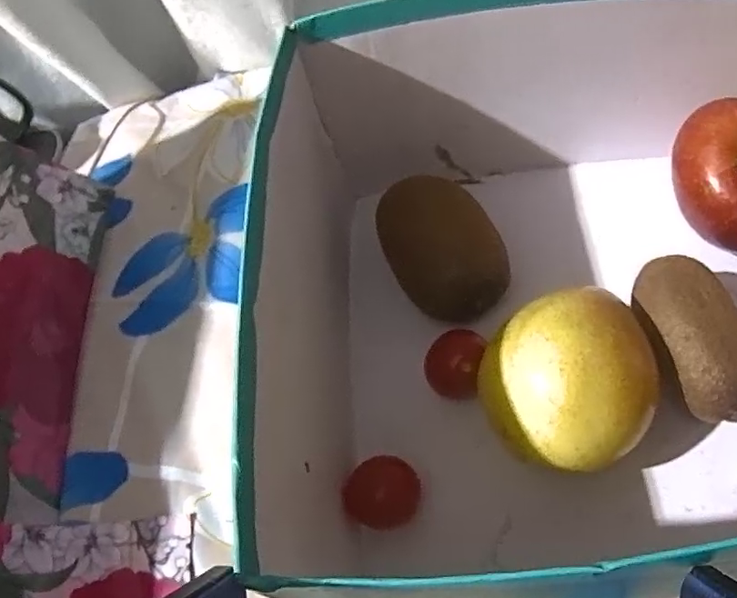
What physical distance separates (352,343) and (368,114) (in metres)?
0.099

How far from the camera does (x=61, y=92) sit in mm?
419

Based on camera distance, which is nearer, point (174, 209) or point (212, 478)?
point (212, 478)

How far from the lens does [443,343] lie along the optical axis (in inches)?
10.02

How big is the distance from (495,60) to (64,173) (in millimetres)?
239

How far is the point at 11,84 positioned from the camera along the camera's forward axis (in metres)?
0.415

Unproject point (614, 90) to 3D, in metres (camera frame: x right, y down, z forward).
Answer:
(0.103, -0.094, 0.272)

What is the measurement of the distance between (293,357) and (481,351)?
0.077 metres

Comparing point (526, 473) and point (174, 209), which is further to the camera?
point (174, 209)

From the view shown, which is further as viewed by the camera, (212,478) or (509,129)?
(509,129)

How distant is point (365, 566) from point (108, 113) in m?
0.347

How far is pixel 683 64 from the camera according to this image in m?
0.256

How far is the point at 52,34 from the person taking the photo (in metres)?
0.362

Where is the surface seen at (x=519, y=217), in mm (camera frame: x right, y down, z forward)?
(68, -38, 304)

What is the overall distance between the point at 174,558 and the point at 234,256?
14.8 cm

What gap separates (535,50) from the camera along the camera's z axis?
0.847ft

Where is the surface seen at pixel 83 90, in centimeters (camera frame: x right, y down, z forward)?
(-19.1, -14.3, 41.1)

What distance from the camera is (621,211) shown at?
0.294m

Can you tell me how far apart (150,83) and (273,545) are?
0.364 meters

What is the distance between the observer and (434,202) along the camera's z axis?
0.276 m

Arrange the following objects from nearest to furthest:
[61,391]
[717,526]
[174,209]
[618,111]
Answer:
[717,526], [618,111], [61,391], [174,209]

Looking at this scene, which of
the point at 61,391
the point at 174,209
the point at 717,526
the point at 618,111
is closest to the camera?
the point at 717,526

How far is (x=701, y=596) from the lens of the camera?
4.24 inches
